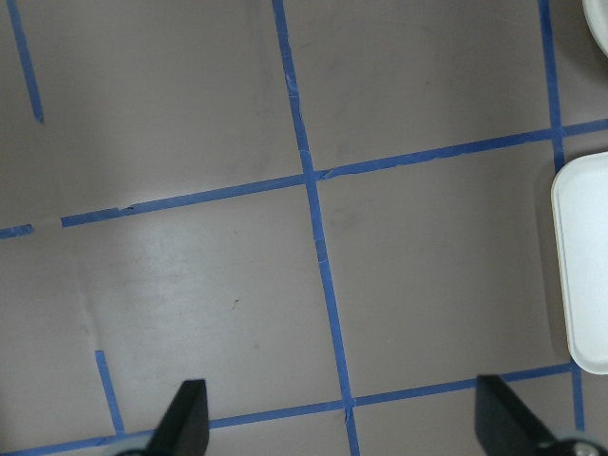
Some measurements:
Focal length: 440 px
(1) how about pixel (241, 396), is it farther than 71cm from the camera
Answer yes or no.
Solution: No.
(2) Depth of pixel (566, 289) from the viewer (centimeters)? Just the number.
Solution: 43.5
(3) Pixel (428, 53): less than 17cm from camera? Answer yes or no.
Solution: No.
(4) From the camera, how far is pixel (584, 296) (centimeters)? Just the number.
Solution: 43.8
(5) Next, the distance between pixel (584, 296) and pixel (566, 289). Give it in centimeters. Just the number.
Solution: 2.2
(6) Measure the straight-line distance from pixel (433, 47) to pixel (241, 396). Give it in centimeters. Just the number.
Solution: 39.9
